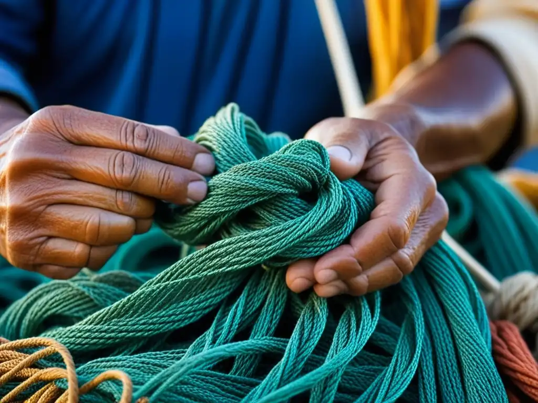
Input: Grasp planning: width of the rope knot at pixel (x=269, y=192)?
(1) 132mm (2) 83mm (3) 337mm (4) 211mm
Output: (2)
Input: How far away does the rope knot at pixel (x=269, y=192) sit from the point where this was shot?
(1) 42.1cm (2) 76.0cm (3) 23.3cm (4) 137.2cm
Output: (1)
